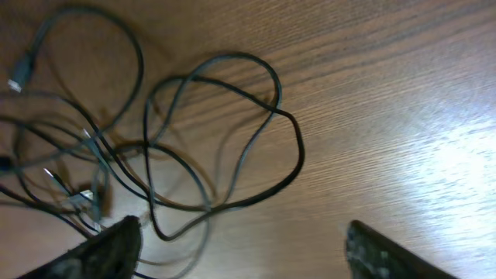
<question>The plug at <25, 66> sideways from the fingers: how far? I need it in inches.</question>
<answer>That's 8 in left.</answer>
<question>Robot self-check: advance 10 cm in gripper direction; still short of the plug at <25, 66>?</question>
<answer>Yes</answer>
